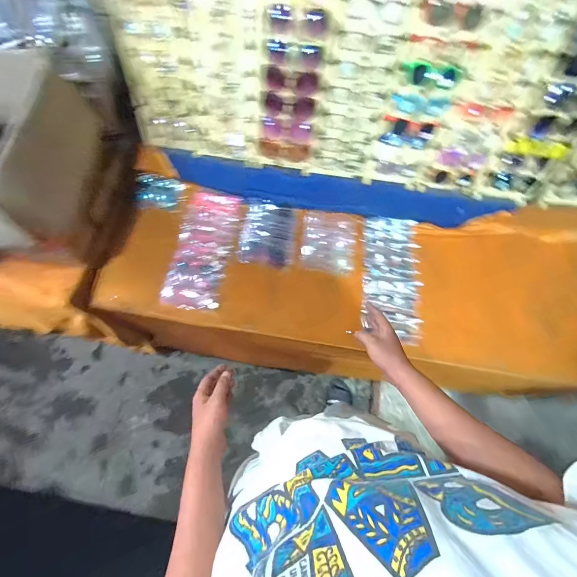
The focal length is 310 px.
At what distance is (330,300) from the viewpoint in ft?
2.994

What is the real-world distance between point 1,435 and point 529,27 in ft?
7.054

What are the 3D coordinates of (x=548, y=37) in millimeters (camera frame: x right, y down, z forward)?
(534, -515, 640)

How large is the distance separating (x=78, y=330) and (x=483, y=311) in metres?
1.366

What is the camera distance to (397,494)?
0.242 meters

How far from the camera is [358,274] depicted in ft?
2.870

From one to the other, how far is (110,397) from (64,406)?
19.7cm

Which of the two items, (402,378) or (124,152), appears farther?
(124,152)

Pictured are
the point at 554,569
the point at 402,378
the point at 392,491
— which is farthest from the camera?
the point at 402,378

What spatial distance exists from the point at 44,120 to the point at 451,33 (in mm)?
854

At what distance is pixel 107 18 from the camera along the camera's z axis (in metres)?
0.717

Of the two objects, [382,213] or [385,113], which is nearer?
[385,113]

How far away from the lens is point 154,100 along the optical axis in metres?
0.846

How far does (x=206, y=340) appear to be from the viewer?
147.4 centimetres

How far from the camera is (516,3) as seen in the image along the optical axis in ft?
2.021

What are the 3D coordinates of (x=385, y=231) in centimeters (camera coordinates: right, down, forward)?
(29.1, -17.1, 93.8)

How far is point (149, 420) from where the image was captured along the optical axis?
52.12 inches

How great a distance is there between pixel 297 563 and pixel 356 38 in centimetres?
88.6

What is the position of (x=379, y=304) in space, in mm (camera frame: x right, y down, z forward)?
(244, 44, 834)

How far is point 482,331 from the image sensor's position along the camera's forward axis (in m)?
1.051

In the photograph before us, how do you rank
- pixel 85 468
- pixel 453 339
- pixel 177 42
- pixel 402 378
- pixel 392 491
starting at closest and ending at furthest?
pixel 392 491 → pixel 402 378 → pixel 177 42 → pixel 453 339 → pixel 85 468

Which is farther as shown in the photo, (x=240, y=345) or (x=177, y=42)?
(x=240, y=345)

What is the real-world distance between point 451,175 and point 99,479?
1713mm
